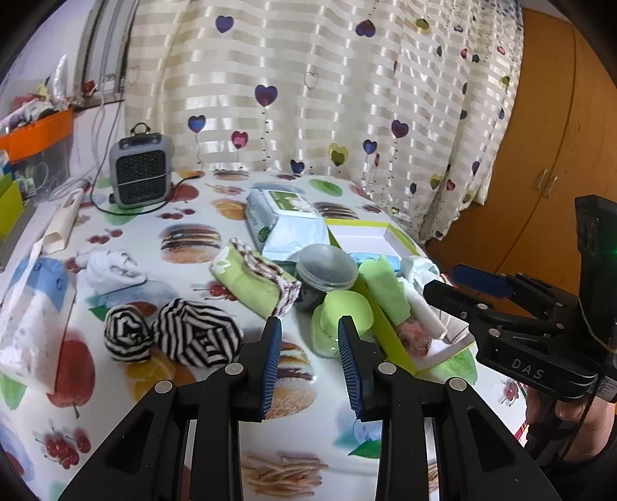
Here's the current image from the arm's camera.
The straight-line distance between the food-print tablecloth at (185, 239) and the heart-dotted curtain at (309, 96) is 482 millimeters.
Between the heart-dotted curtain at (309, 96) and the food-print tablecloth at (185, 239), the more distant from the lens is the heart-dotted curtain.
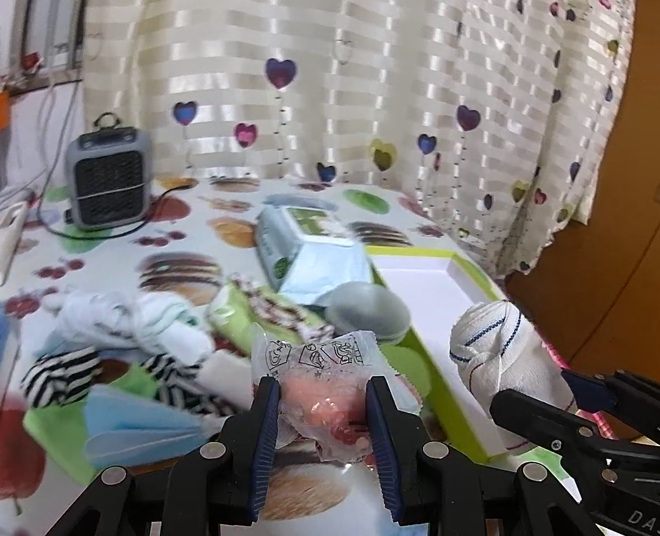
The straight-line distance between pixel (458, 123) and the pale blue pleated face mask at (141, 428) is 849 millimeters.
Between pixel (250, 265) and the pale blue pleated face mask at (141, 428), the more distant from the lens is pixel (250, 265).
